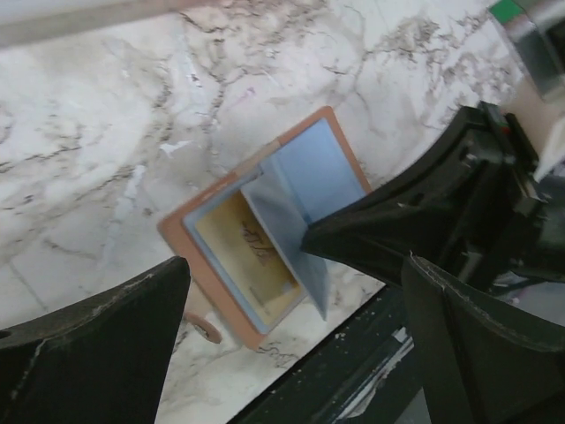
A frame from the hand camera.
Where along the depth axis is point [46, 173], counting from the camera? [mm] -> It's about 192 millimeters away.
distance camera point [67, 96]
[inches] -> Around 7.7 inches.
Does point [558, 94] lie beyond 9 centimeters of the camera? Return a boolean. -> true
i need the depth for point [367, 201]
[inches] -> Approximately 8.7 inches.
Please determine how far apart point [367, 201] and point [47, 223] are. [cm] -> I'd say 16.5 centimeters.
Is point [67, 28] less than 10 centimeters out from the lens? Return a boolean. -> false
